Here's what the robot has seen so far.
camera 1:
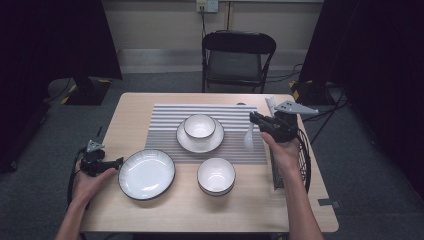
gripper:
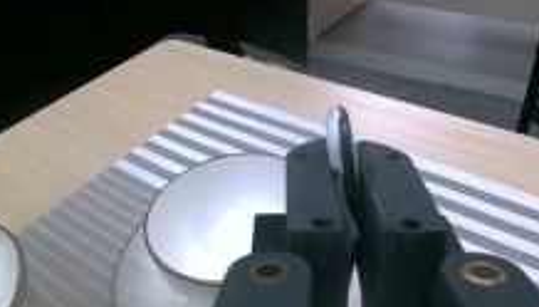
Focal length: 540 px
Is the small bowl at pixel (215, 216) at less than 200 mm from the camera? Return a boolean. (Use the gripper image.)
false
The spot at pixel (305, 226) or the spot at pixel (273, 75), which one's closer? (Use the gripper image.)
the spot at pixel (305, 226)
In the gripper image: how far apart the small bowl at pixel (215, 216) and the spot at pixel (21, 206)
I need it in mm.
224 mm
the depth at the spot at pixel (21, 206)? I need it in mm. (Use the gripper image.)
494 mm
